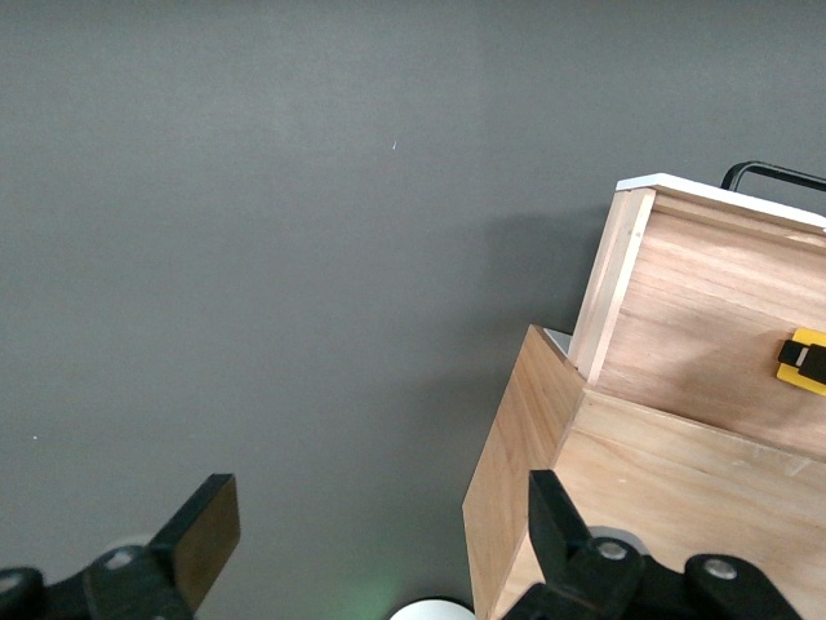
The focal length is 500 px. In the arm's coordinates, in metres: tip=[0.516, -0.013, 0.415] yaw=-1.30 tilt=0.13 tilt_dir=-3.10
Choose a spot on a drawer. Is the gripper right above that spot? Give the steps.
Drawer: pixel (704, 304)
Going straight down, the gripper lands at: (419, 290)
Offset right in the image ≈ 0.261 m
Offset up in the image ≈ 0.005 m, ignoring height (the point only appears below the landing spot because of the viewpoint)
Image right, in the arm's axes = (cos(yaw), sin(yaw)) = (cos(-1.30), sin(-1.30)) = (0.267, -0.964)
Image up, in the arm's axes = (-sin(yaw), cos(yaw)) = (0.964, 0.267)
Move = offset right · image right + offset up · image up = 0.261 · (0.267, -0.964) + 0.005 · (0.964, 0.267) = (0.075, -0.250) m
Target = tip + move = (0.516, -0.013) + (0.075, -0.250) = (0.591, -0.263) m
Length of the move = √(0.075² + (-0.250)²) = 0.261 m
Lined up (within 0.02 m)? 0.261 ≥ 0.02, so no
